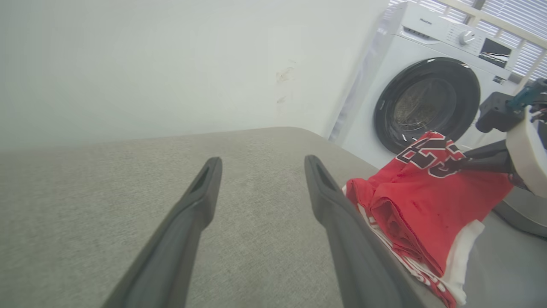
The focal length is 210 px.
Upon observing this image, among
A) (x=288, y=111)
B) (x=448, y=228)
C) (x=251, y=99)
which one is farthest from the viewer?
(x=288, y=111)

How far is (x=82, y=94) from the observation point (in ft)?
1.342

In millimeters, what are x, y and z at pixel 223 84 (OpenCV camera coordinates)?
(-147, -179, 618)

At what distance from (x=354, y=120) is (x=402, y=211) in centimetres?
92.4

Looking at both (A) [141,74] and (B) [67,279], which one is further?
(A) [141,74]

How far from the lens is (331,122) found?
3.868 ft

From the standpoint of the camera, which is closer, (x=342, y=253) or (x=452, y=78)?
(x=342, y=253)

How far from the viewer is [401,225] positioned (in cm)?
27.1

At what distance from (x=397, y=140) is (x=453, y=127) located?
273 mm

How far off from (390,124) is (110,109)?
119.9 centimetres

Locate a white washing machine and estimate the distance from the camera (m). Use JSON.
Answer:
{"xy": [431, 85], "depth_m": 1.053}

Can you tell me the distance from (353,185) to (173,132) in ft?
1.603

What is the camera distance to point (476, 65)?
973mm

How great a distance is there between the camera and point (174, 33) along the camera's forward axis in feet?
1.552

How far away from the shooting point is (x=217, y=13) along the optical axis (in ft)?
1.698

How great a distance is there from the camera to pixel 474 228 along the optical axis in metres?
0.281

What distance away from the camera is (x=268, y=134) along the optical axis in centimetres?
50.3

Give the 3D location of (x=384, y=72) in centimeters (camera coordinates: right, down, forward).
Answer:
(54.5, -35.6, 102.0)
